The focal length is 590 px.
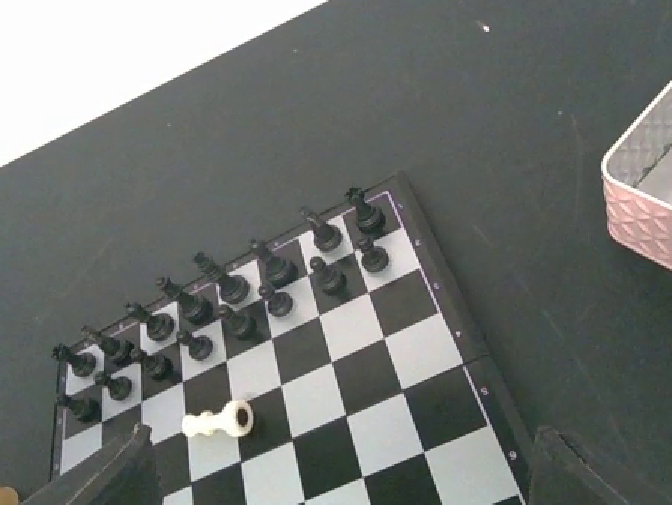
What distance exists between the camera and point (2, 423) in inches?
16.98

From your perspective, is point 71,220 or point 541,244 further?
point 71,220

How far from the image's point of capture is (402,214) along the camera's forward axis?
13.88 inches

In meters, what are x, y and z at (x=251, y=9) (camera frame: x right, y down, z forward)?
(-0.086, -0.248, 0.602)

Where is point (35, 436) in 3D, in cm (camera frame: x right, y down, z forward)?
(-21.2, 13.0, 40.8)

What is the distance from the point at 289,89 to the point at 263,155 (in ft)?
0.244

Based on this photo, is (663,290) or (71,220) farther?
(71,220)

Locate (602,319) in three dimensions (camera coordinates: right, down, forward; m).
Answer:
(0.128, 0.032, 0.283)

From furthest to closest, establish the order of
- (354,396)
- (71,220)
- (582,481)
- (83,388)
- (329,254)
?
(71,220), (83,388), (329,254), (354,396), (582,481)

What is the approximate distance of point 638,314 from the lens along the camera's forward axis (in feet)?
0.907

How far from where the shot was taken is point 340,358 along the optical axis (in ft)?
1.033

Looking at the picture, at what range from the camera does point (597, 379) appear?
26.8 centimetres

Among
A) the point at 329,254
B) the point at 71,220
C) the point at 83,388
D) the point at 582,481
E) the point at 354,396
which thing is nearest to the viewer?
the point at 582,481

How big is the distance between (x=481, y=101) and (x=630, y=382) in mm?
213

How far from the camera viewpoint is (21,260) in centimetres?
54.7

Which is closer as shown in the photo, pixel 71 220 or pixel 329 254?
pixel 329 254

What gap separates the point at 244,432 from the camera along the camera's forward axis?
312 mm

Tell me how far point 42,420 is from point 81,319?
3.19 inches

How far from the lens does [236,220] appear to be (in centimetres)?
43.9

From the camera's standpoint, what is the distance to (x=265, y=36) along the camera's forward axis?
1.888ft

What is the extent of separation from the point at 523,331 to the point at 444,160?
0.134 metres

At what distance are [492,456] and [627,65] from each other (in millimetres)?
254

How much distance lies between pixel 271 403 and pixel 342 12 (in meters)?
0.374
